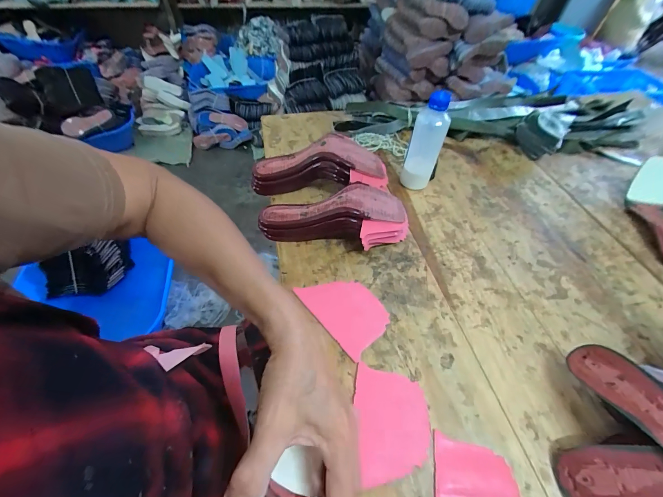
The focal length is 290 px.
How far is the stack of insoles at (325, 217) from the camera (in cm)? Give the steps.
Endpoints: (268, 239), (403, 205)
Real size ≈ 23.0 cm
Size in the image = √((403 − 268)² + (239 − 205)²) = 139 px
Distance from the camera = focal length × real size / size in the image = 290 × 23.0 / 139 = 48.0 cm
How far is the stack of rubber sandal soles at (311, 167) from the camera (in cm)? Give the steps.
Endpoints: (252, 173), (384, 164)
Real size ≈ 25.2 cm
Size in the image = √((384 − 252)² + (173 − 164)²) = 132 px
Distance from the camera = focal length × real size / size in the image = 290 × 25.2 / 132 = 55.4 cm
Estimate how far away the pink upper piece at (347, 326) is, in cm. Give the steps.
Endpoints: (295, 287), (359, 361)
Real size ≈ 14.1 cm
Size in the image = √((359 − 295)² + (361 − 287)²) = 98 px
Distance from the camera = focal length × real size / size in the image = 290 × 14.1 / 98 = 41.7 cm
